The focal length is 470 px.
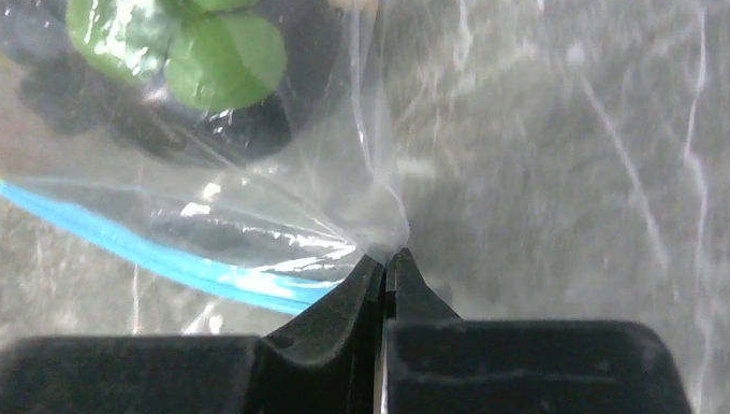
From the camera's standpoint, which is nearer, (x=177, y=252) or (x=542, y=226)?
(x=542, y=226)

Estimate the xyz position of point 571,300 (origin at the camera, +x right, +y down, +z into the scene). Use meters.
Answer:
(0.062, 0.028, 0.135)

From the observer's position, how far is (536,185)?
0.14 metres

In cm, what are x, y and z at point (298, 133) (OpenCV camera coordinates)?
(-2.3, -2.6, 16.5)

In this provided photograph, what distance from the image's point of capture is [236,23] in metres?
0.13

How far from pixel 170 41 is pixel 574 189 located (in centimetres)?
12.4

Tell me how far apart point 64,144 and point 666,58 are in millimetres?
253

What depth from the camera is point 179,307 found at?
0.705 feet

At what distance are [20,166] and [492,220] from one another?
0.25m

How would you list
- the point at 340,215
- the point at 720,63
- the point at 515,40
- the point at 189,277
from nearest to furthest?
1. the point at 720,63
2. the point at 515,40
3. the point at 340,215
4. the point at 189,277

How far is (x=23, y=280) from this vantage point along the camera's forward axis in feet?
0.90

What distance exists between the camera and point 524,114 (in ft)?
0.45

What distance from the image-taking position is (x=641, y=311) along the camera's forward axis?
12.6 centimetres

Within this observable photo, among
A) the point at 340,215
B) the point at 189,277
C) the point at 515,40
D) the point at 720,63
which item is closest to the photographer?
the point at 720,63

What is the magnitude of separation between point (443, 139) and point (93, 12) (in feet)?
0.36

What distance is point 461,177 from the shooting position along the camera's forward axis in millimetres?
149

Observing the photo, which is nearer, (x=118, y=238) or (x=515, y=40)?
(x=515, y=40)

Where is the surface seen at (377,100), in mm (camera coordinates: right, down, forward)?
(5, -37, 161)

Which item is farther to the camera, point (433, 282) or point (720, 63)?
point (433, 282)

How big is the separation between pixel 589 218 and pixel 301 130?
9.9cm

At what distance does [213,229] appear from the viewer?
0.20 meters

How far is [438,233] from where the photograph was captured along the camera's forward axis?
0.15 m
